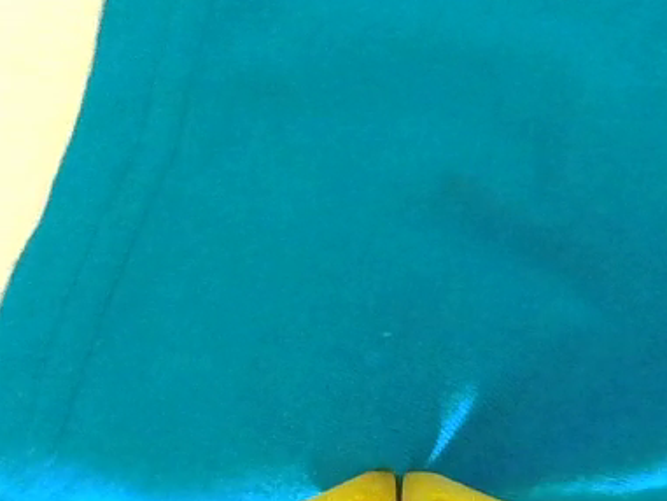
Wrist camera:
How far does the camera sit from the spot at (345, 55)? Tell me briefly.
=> About 4.6 in from the camera.
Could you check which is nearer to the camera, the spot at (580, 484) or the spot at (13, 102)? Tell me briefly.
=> Pretty sure it's the spot at (580, 484).
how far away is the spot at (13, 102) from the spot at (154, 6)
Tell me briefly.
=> They're about 1.3 in apart.
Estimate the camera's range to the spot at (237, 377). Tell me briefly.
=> The camera is 4.9 in from the spot at (237, 377).
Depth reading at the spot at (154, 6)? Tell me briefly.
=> Its depth is about 5.0 in.
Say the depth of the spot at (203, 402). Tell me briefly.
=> Around 4.9 in.
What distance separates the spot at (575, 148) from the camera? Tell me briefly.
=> Its depth is about 4.5 in.
